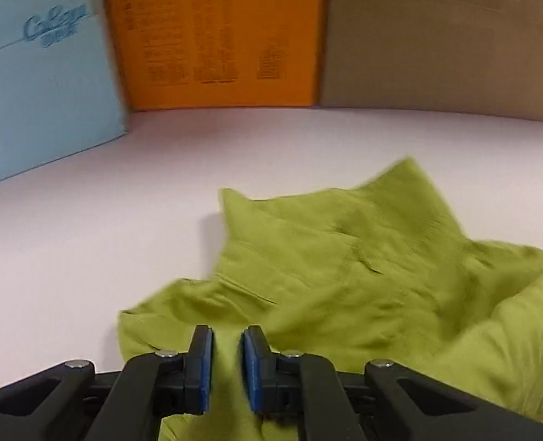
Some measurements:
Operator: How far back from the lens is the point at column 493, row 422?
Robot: 6.4 cm
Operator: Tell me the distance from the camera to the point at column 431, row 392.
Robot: 8.5 cm
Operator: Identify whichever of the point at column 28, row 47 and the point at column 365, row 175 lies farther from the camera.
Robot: the point at column 365, row 175
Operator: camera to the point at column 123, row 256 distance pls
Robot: 31.2 cm
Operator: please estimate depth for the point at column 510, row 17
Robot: 33.3 cm
